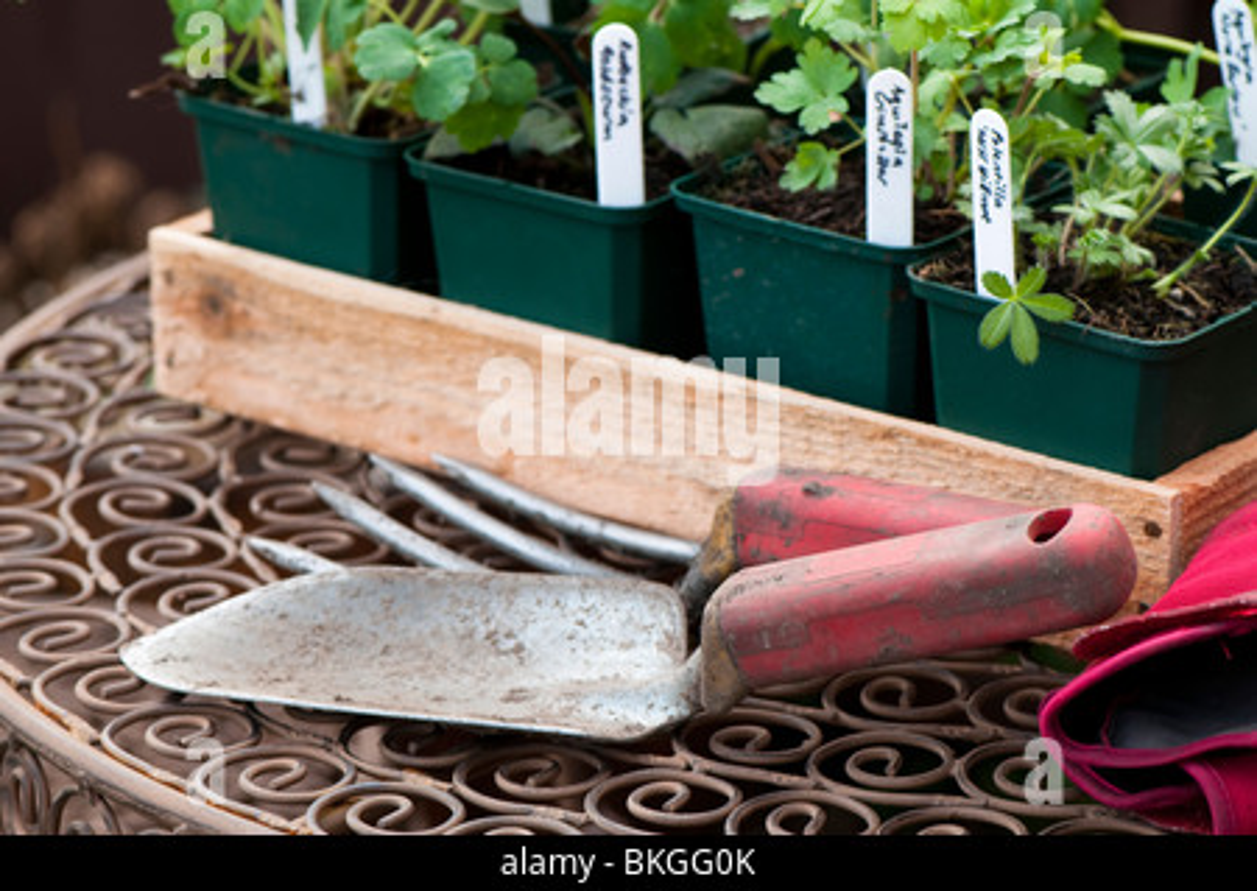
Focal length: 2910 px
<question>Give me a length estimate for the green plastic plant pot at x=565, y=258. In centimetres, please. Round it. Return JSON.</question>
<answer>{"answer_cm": 9}</answer>
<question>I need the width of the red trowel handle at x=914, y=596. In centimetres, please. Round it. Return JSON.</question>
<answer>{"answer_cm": 3}</answer>
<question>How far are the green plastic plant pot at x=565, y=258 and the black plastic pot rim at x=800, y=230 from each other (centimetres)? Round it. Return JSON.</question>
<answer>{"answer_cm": 9}</answer>
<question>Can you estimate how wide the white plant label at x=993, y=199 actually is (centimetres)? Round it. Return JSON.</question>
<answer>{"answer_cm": 1}</answer>
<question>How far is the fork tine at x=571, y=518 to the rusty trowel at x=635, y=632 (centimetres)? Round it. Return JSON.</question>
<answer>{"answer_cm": 9}</answer>
